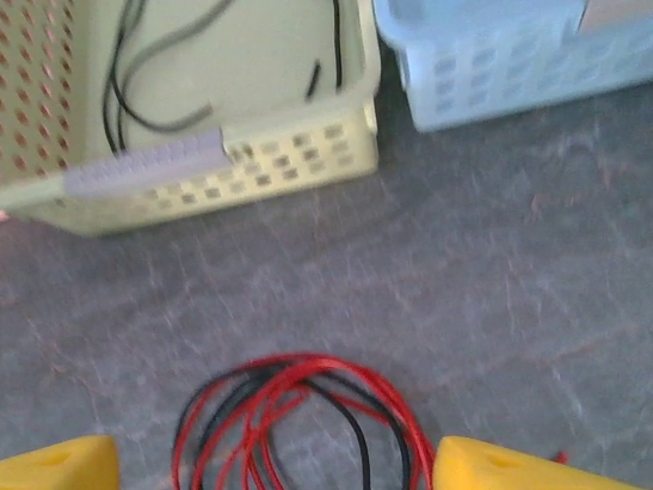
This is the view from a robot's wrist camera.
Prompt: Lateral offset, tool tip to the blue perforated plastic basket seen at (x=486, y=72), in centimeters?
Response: Right: 8.6 centimeters

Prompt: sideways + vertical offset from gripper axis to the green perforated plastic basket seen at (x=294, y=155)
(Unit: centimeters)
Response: Right: 0.8 centimeters, then up: 3.0 centimeters

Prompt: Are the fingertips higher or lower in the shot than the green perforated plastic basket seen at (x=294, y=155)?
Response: Lower

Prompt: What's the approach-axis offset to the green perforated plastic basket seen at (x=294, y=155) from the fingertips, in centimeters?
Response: 15.5 centimeters

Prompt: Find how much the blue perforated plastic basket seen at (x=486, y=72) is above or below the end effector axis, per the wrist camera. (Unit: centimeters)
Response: Up: 6.7 centimeters

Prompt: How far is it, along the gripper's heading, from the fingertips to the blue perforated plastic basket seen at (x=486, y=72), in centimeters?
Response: 13.9 centimeters

